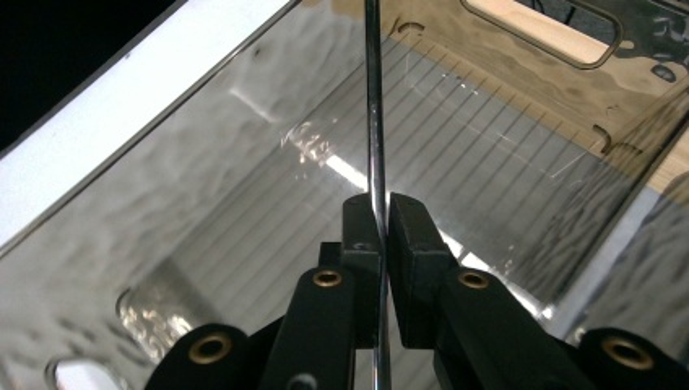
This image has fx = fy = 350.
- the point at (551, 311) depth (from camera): 169 mm
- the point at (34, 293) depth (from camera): 144 mm
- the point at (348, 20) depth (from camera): 197 mm
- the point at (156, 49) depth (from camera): 256 mm
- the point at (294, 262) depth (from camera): 191 mm
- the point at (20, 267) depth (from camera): 134 mm
